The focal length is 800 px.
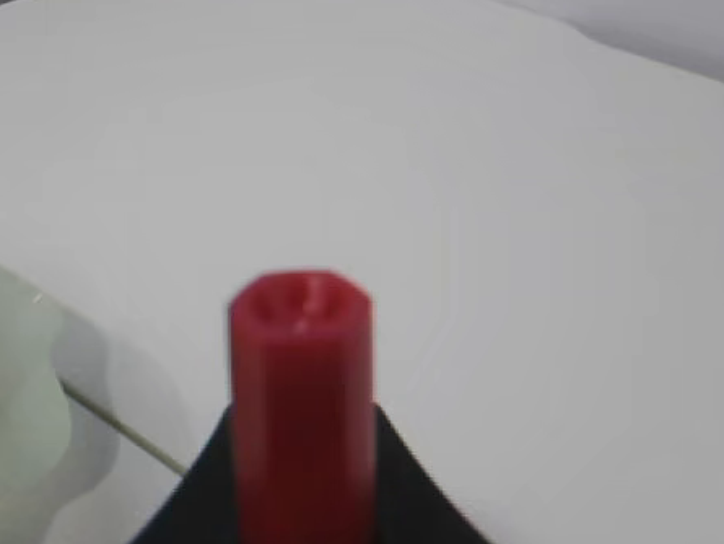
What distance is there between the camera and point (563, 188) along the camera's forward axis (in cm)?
55.7

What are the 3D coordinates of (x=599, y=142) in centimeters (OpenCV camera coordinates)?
(17.6, -9.7, 61.0)

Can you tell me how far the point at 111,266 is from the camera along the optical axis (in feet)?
1.471

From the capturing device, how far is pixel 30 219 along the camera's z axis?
474 millimetres

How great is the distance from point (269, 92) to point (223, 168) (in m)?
0.114

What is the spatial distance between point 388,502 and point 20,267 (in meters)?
0.403

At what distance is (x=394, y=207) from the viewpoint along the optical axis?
0.521 m

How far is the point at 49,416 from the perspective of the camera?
310 mm

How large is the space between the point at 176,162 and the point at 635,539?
1.173 feet

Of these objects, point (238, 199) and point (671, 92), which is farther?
point (671, 92)

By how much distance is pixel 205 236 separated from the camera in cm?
47.7

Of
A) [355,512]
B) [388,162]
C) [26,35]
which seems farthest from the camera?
[26,35]

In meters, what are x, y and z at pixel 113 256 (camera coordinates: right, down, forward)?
(-0.145, -0.009, 0.456)

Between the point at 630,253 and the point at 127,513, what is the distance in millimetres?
336

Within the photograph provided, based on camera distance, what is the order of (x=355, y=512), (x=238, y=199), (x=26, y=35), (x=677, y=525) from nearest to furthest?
(x=355, y=512) → (x=677, y=525) → (x=238, y=199) → (x=26, y=35)

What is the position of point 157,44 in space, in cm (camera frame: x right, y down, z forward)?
(-17.5, -19.3, 66.9)

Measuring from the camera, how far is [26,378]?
331mm

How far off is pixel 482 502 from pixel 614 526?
56 millimetres

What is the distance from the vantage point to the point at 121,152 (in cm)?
53.9

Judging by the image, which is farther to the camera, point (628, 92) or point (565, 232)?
point (628, 92)

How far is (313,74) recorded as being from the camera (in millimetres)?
653

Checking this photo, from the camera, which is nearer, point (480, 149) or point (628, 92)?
point (480, 149)

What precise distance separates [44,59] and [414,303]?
385 millimetres
